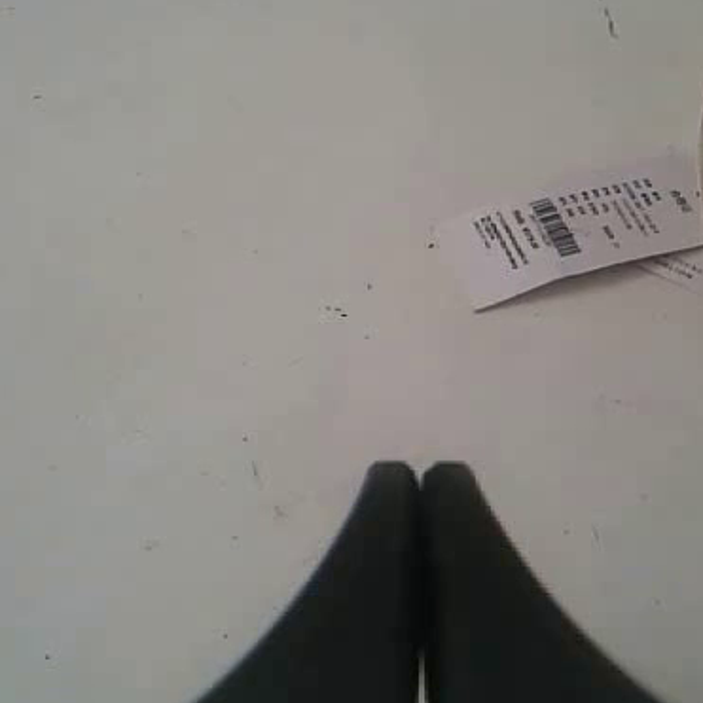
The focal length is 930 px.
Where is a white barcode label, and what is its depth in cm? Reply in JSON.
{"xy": [573, 228], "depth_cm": 35.2}
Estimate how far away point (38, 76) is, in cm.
45.4
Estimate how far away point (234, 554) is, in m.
0.259
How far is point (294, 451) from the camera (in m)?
0.282
